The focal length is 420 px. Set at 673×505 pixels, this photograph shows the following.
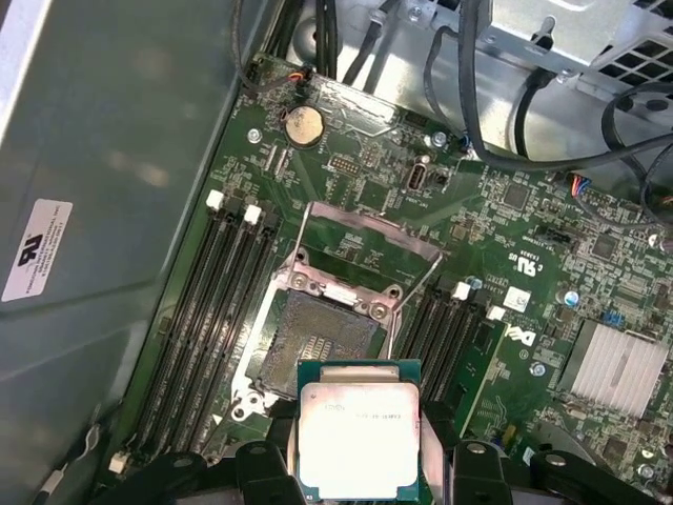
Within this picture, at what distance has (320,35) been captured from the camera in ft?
0.774

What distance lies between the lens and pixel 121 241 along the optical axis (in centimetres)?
16.8

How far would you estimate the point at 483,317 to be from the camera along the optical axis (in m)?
0.226

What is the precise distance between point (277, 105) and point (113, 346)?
0.151 m

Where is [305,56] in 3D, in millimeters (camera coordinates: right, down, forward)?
(-18, -118, 243)

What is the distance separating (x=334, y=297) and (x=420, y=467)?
0.101 metres

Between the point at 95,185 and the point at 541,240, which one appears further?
the point at 541,240

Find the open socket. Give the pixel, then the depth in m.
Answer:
(314, 339), 0.231 m

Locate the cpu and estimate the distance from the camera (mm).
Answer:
(359, 430), 143 mm

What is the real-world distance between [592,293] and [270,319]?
0.184 m

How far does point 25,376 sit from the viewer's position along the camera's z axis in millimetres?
138

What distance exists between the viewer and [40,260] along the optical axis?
0.401 feet

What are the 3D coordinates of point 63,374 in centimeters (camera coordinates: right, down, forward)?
(-10.8, 4.6, 16.3)

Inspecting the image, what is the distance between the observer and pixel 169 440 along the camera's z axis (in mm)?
233

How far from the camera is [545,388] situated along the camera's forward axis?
23.8cm

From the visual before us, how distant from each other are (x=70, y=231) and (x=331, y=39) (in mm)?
177

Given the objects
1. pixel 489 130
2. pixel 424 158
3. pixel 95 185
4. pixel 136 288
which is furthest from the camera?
pixel 489 130

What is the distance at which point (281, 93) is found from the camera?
0.749ft

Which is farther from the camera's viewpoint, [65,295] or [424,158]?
[424,158]
